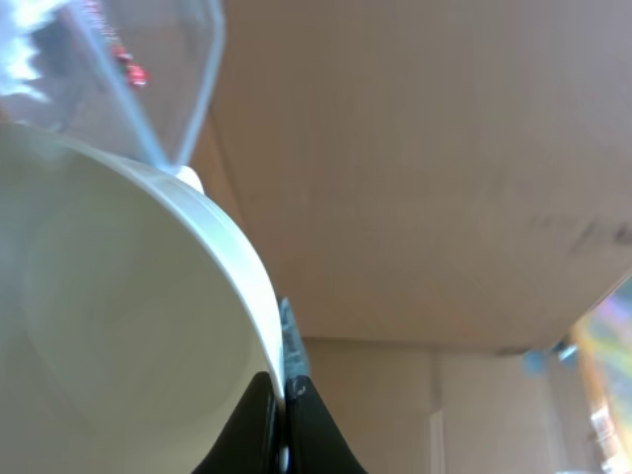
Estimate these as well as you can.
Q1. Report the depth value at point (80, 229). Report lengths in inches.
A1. 4.5 inches or so.

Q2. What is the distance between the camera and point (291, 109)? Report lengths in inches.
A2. Roughly 24.6 inches from the viewpoint.

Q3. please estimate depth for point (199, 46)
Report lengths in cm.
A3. The camera is 35.3 centimeters from point (199, 46).

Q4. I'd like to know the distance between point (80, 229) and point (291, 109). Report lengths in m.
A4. approx 0.543 meters

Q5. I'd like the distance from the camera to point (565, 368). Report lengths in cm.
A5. Maybe 130.3 centimeters.

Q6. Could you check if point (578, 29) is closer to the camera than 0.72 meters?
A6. yes

